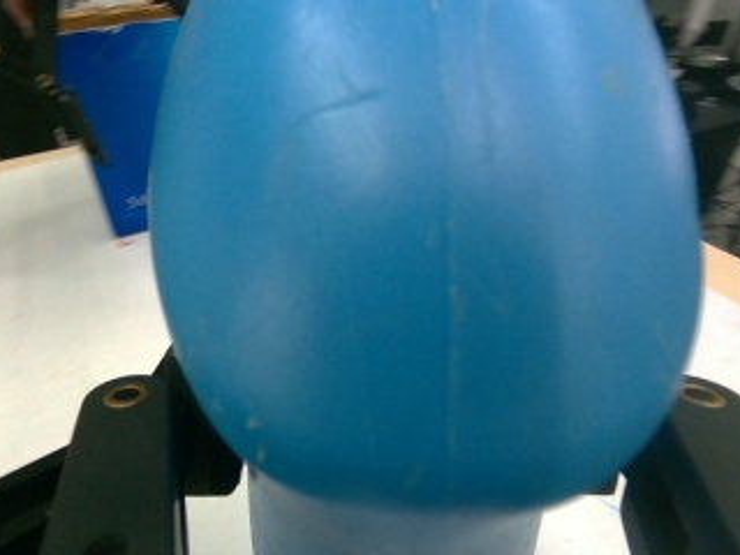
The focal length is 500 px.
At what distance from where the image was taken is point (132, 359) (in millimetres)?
302

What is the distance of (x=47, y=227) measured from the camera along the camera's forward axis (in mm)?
420

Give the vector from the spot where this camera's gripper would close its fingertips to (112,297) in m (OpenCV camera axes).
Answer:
(-0.187, 0.006, 0.236)

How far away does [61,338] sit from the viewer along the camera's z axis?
31.5cm

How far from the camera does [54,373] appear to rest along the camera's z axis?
291mm

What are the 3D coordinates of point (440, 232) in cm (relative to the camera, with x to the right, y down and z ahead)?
(0.6, -0.4, 4.7)

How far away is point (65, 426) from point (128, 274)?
139 millimetres

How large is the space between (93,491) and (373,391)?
3.4 cm

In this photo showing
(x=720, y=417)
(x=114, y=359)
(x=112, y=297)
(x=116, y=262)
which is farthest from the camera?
(x=116, y=262)

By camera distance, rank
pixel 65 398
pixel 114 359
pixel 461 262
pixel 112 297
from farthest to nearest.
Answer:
pixel 112 297, pixel 114 359, pixel 65 398, pixel 461 262

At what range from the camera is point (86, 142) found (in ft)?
0.79

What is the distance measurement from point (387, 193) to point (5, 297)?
1.323ft

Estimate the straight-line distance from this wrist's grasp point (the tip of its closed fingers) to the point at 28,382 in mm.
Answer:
274

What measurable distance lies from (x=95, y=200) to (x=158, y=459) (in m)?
0.47

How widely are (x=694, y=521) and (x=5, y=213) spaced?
0.54 metres

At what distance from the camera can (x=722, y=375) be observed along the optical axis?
30.7cm

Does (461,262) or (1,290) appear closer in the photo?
(461,262)

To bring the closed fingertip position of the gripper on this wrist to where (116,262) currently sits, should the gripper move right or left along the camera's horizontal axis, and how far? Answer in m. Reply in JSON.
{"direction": "left", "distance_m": 0.201}

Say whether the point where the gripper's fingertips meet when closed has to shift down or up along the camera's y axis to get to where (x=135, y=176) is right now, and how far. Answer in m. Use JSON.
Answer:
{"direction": "up", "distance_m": 0.090}

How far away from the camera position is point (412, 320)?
0.158 ft

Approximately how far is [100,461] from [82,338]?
0.30 metres

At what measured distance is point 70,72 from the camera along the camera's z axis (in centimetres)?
33.3

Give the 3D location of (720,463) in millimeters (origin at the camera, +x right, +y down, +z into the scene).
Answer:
(41, 22, 63)

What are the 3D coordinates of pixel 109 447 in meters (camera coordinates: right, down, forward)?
(-0.033, 0.022, 0.061)

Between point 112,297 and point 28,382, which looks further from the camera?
point 112,297

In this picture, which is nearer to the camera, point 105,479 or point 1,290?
point 105,479

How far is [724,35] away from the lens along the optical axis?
1701 millimetres
